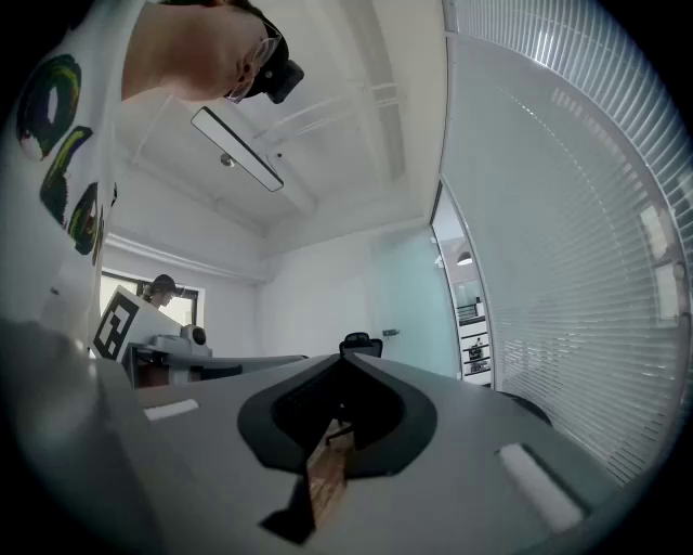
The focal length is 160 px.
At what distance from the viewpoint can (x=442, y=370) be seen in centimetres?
166.4

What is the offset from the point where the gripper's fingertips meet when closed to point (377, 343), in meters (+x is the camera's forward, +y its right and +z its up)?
(1.648, 0.361, -0.752)

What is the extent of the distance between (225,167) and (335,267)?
2252 mm

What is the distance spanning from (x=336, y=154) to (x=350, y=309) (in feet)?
7.717

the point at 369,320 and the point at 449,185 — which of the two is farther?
the point at 369,320

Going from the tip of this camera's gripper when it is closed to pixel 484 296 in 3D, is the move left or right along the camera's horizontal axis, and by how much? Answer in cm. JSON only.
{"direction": "right", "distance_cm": 100.1}

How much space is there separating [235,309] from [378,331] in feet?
7.697

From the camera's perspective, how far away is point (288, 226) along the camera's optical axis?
3.057m

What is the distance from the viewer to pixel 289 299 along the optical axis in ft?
8.494

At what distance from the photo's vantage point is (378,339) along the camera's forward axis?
5.802 feet

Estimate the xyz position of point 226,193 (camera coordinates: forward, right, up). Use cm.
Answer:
(218.9, -199.6, 132.5)

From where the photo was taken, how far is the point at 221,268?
199.2 centimetres

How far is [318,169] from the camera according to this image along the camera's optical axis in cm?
238.3

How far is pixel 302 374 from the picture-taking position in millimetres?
75

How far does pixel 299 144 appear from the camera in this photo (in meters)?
1.909

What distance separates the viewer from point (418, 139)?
1.404 meters

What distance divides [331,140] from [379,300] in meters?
2.382

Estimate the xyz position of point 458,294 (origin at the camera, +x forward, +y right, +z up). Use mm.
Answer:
(2396, 1881, -361)

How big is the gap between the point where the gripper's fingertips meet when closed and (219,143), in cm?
202.8

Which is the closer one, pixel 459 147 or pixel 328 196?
pixel 459 147

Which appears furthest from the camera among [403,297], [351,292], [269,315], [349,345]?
[269,315]

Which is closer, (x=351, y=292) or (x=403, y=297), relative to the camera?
(x=403, y=297)

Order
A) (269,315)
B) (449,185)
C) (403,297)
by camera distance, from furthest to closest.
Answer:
(269,315) → (403,297) → (449,185)

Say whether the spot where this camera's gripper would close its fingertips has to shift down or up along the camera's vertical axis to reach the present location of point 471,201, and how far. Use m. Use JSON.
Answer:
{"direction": "up", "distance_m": 0.555}

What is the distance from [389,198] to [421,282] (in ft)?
4.853

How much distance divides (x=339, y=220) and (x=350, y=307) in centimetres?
146.4

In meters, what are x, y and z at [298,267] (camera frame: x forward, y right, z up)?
(2.703, -0.823, 0.096)
